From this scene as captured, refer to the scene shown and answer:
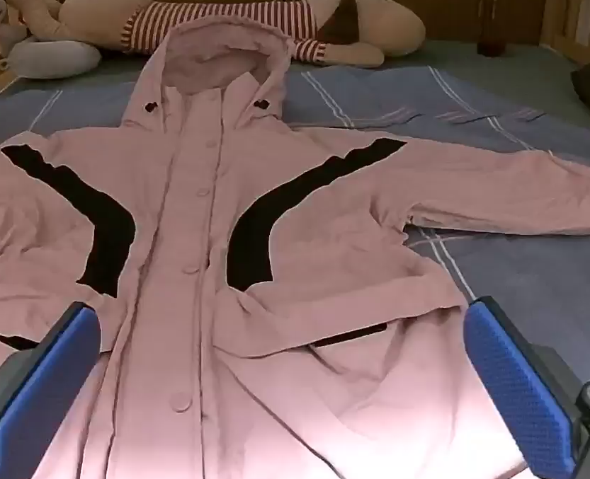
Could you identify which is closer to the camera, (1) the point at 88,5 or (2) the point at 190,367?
(2) the point at 190,367

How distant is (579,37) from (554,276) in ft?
4.495

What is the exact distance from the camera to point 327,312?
32.5 centimetres

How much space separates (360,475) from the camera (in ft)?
0.713

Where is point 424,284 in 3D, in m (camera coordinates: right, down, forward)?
(0.104, 0.038, 0.340)

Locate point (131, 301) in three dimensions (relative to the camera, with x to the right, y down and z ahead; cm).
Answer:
(-14.6, 5.9, 37.2)

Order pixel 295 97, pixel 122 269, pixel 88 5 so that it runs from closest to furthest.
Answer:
pixel 122 269 → pixel 295 97 → pixel 88 5

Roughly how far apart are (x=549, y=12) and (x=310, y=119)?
1330 millimetres

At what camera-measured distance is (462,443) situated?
0.232 m

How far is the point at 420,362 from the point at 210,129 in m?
0.502

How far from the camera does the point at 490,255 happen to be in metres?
0.475

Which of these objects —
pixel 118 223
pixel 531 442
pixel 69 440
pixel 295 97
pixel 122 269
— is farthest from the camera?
pixel 295 97

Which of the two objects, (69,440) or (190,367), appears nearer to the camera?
(69,440)

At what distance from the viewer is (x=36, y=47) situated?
36.29 inches

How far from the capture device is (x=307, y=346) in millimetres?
319

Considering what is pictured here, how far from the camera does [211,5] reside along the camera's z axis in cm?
108.3

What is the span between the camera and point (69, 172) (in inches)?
21.56

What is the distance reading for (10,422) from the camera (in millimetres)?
64

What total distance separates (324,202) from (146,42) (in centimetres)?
83.2

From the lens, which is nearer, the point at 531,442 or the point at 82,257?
the point at 531,442

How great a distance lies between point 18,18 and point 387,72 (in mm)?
1061

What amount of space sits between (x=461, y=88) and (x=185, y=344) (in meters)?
0.870

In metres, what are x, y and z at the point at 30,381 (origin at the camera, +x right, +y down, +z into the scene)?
(-0.053, 0.031, 0.074)
